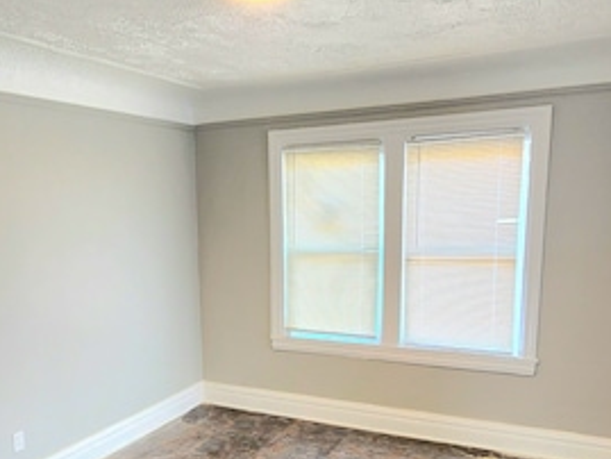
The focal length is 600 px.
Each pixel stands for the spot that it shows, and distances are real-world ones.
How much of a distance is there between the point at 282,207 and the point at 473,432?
2036 mm

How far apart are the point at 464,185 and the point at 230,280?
1.83 metres

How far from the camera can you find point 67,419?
3387 millimetres

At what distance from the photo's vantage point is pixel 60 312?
3.39 metres

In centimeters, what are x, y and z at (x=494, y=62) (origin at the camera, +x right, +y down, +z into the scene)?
(102, -89, 374)

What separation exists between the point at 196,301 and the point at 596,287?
9.09 feet

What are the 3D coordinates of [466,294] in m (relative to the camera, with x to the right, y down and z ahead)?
(1.02, 0.45, 4.05)

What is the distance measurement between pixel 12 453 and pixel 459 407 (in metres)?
2.83

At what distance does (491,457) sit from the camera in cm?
381

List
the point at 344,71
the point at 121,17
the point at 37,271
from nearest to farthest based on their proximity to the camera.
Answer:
the point at 121,17, the point at 37,271, the point at 344,71

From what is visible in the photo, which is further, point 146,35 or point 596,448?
point 596,448

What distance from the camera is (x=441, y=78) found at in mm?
3923

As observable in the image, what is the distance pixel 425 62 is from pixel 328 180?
1071 mm

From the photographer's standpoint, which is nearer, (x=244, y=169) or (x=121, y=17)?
(x=121, y=17)

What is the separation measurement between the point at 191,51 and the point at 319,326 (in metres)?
2.17

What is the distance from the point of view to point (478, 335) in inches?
159

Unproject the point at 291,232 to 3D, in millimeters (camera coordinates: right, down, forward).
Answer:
(-129, 55, 4511)

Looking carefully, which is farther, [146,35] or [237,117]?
[237,117]

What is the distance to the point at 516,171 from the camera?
154 inches

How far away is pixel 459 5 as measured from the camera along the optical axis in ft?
8.86

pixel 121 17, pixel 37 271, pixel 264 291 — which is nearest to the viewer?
pixel 121 17

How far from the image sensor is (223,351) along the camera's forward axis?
4.74 metres

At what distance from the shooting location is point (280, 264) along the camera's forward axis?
4.50 metres
